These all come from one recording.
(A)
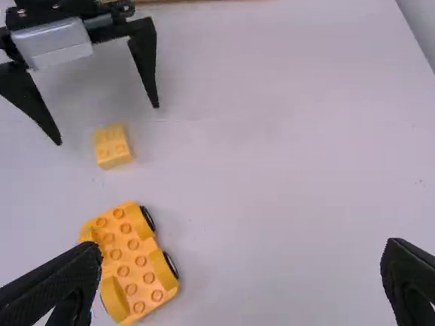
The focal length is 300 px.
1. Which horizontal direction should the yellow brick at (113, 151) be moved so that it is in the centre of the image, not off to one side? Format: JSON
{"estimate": "right"}
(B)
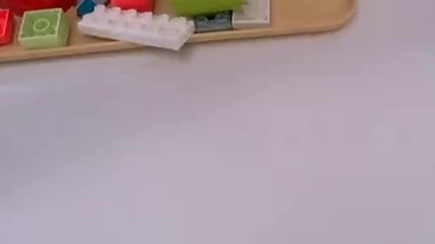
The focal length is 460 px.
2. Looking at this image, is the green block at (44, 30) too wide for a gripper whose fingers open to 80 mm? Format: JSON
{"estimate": false}
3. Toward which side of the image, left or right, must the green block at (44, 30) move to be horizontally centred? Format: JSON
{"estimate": "right"}
